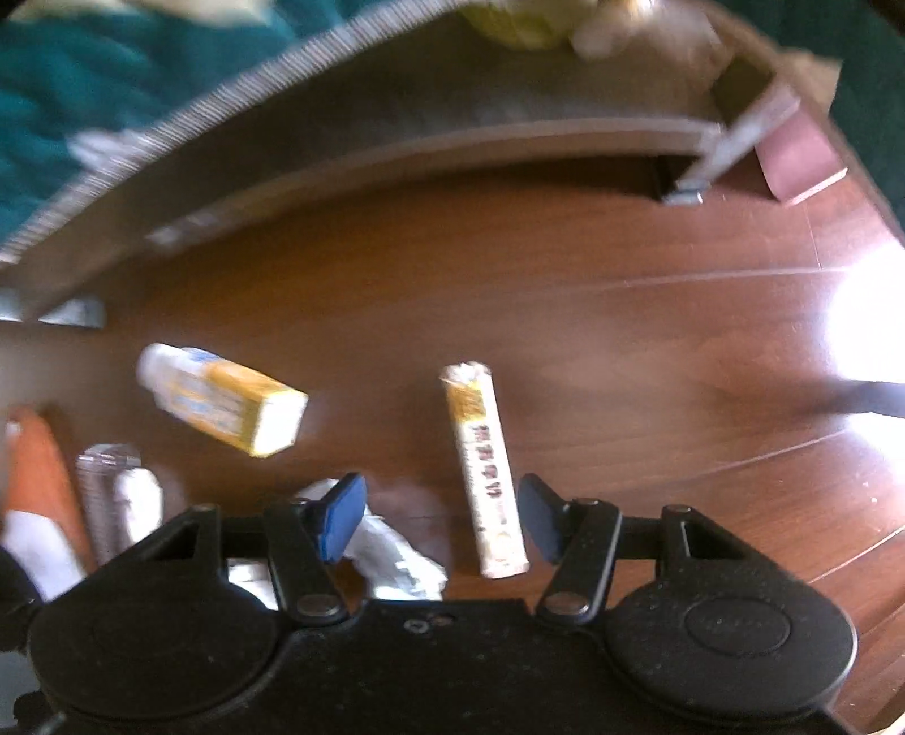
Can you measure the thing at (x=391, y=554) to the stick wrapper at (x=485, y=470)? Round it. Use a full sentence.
Going straight from the thing at (x=391, y=554) to the stick wrapper at (x=485, y=470) covers 8 cm.
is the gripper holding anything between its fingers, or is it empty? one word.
empty
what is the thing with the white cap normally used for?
it's a bottle, used for storing something like a liquid or pills.
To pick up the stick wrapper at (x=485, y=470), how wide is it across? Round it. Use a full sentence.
The breadth of the stick wrapper at (x=485, y=470) is about 3 cm.
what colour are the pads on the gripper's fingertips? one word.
blue
